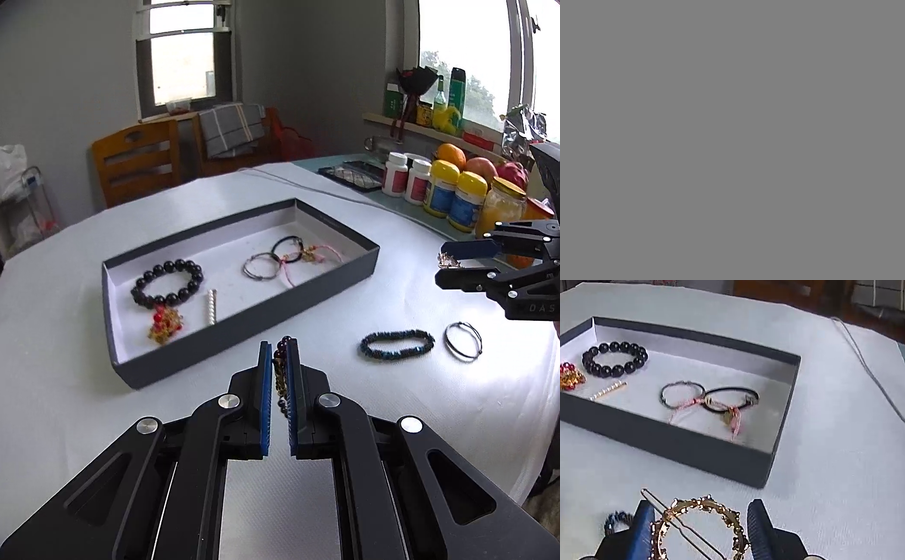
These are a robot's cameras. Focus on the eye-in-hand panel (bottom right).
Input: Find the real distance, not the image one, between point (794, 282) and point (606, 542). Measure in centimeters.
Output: Estimated: 124.8 cm.
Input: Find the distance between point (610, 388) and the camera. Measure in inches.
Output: That's 11.9 in.
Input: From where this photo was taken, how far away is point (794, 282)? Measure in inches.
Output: About 44.3 in from the camera.
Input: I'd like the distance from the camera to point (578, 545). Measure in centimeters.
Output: About 17.2 cm from the camera.
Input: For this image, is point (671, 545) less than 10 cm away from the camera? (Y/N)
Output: N
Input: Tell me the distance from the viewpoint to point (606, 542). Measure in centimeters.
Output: Maybe 8.5 cm.
